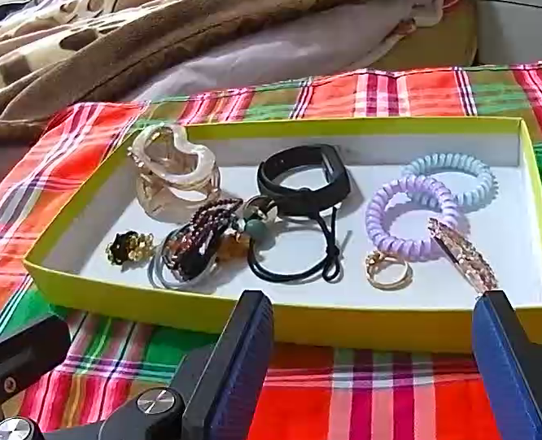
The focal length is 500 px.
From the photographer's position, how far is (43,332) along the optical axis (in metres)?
0.159

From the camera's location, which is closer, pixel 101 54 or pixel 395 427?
pixel 395 427

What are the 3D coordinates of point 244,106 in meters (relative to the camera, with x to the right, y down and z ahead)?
(-0.024, -0.096, 0.425)

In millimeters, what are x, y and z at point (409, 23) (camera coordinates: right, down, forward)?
(238, -347, 814)

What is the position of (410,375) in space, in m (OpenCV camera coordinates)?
(0.057, 0.067, 0.201)

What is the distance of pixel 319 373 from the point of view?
21.3 cm

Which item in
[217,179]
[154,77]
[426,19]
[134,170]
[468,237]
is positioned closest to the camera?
[468,237]

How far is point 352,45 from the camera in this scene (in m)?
0.726

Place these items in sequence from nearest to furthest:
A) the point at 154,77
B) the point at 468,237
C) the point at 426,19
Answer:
1. the point at 468,237
2. the point at 154,77
3. the point at 426,19

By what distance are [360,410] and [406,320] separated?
0.043m

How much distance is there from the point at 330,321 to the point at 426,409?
5.4 centimetres

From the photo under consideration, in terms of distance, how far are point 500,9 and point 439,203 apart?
0.760m

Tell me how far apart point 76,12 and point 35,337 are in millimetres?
1135

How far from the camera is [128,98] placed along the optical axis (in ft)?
2.005

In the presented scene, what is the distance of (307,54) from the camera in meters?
0.680

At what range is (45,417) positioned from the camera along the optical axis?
0.731ft

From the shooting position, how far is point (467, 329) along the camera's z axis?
0.188 m

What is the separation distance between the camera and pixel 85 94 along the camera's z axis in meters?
0.604

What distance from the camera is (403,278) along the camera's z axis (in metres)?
0.239

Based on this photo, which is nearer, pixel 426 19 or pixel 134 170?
pixel 134 170

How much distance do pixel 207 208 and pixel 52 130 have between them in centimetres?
28.5

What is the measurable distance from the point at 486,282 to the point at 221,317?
12.4 centimetres

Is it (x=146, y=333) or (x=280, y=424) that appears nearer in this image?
(x=280, y=424)
